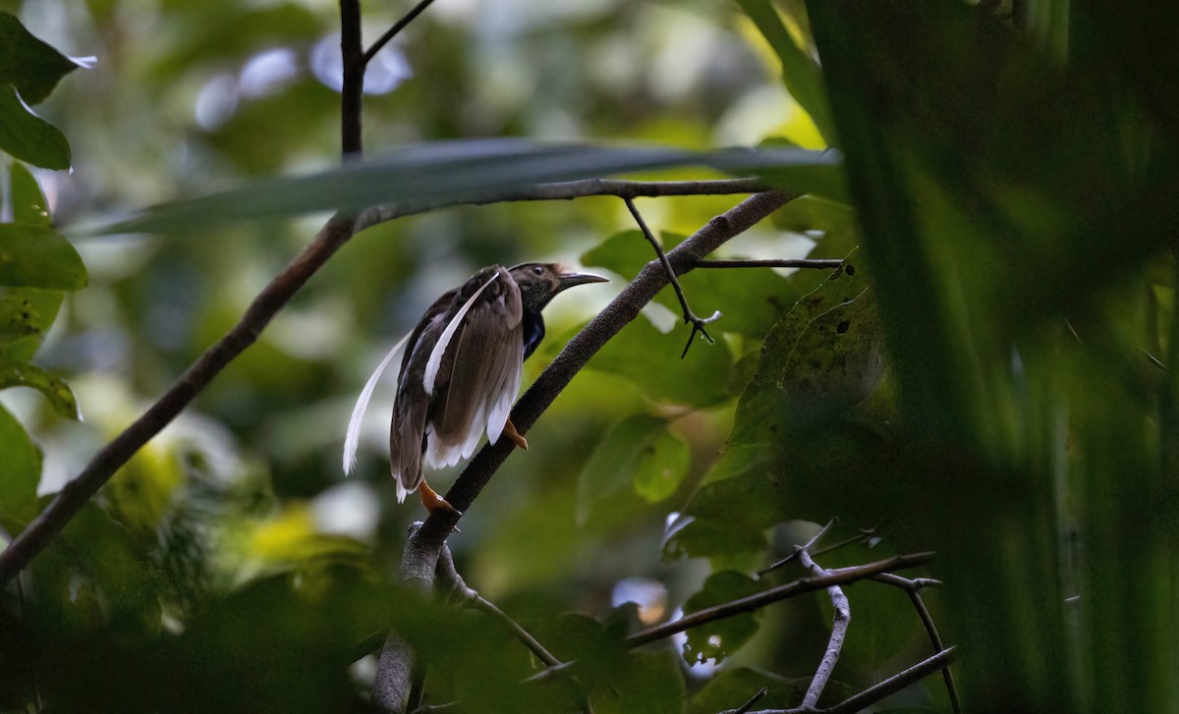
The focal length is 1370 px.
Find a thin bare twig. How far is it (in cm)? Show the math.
Pixel: (778, 595)
Edge pixels: (625, 640), (931, 553)
Apparent span = √((931 − 625)² + (640 − 553)²) = 318 px
Actual span ≈ 23.0 cm
Depth = focal length × actual span / apparent span = 1370 × 23.0 / 318 = 99.1 cm
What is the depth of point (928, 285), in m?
0.603
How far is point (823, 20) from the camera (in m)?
0.598
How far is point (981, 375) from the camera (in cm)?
60.7
